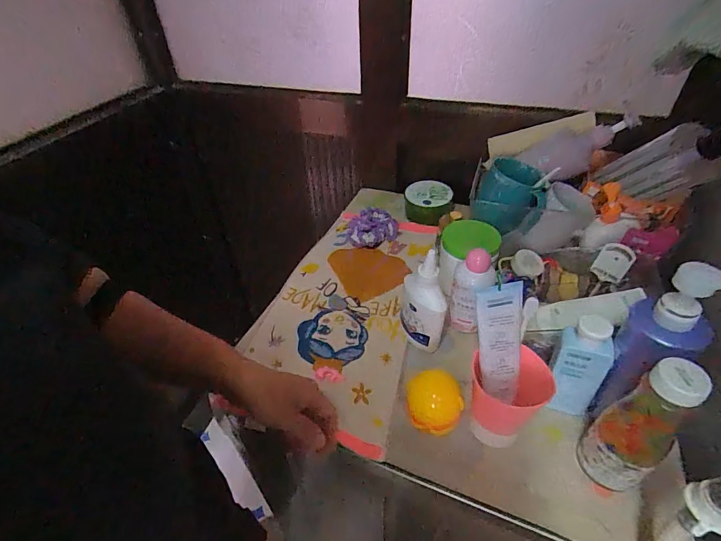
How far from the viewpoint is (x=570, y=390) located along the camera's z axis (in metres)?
0.479

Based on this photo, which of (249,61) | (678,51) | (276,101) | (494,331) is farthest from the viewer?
(276,101)

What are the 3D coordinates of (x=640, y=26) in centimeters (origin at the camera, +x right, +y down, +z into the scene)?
(44.6, -38.7, 62.0)

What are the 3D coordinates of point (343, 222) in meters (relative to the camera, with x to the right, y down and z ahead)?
(-0.036, -0.104, 0.844)

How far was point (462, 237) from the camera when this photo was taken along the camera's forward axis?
624 mm

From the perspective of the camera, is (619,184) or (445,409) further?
(619,184)

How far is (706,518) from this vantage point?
30.3 centimetres

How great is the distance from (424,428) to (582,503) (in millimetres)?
185

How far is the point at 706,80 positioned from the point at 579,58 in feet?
0.798

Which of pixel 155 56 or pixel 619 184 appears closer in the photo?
pixel 619 184

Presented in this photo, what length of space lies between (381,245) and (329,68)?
348 millimetres

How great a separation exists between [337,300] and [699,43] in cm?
62.4

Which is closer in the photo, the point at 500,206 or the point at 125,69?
the point at 500,206

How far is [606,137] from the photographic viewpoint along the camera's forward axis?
63.5 centimetres

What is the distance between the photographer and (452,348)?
0.600 metres

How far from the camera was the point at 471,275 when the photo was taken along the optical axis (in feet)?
1.803

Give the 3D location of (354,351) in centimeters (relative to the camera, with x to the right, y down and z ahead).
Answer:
(-0.9, 12.4, 59.8)

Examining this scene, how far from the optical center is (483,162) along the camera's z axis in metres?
0.747

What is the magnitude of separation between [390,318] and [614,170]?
0.426 metres

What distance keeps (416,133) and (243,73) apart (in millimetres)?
409

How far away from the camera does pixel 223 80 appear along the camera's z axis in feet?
3.005

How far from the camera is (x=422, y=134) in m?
0.882

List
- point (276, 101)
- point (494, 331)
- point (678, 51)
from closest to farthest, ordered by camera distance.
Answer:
point (494, 331), point (678, 51), point (276, 101)
